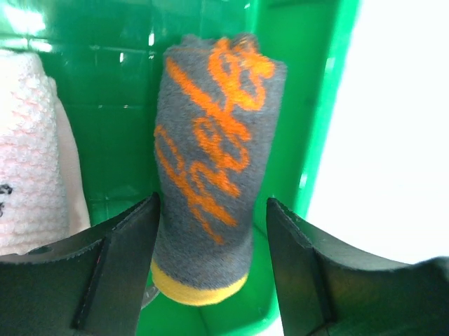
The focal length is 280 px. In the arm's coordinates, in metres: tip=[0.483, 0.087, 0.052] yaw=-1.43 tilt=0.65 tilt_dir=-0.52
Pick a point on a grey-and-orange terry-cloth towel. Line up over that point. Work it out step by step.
Grey-and-orange terry-cloth towel: at (222, 90)
Spot straight below the gripper: (212, 202)
Error right in the image ≈ -0.005 m, after correcting for the viewing angle (in raw pixels, the point is right of the landing spot)
Error up in the image ≈ 0.061 m
Image right, in the arm's axes = (cos(yaw), sin(yaw)) = (cos(-1.43), sin(-1.43)) = (0.140, -0.990)
Image up, in the arm's axes = (-sin(yaw), cos(yaw)) = (0.990, 0.140)
Move = error right × image right + error up × image up = -0.005 × (0.140, -0.990) + 0.061 × (0.990, 0.140) = (0.060, 0.013) m
New position = tip + move = (0.483, 0.087) + (0.060, 0.013) = (0.543, 0.100) m
Length of the move = √(0.060² + 0.013²) = 0.061 m
Lined up already (within 0.02 m)? 0.061 ≥ 0.02, so no
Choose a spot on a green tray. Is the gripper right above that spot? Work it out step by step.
Green tray: at (100, 47)
Spot straight below the gripper: (212, 202)
Error right in the image ≈ -0.044 m
Error up in the image ≈ 0.078 m
Image right, in the arm's axes = (cos(yaw), sin(yaw)) = (cos(-1.43), sin(-1.43)) = (0.140, -0.990)
Image up, in the arm's axes = (-sin(yaw), cos(yaw)) = (0.990, 0.140)
Move = error right × image right + error up × image up = -0.044 × (0.140, -0.990) + 0.078 × (0.990, 0.140) = (0.071, 0.054) m
New position = tip + move = (0.483, 0.087) + (0.071, 0.054) = (0.554, 0.141) m
Length of the move = √(0.071² + 0.054²) = 0.089 m
Lined up (within 0.02 m)? 0.089 ≥ 0.02, so no
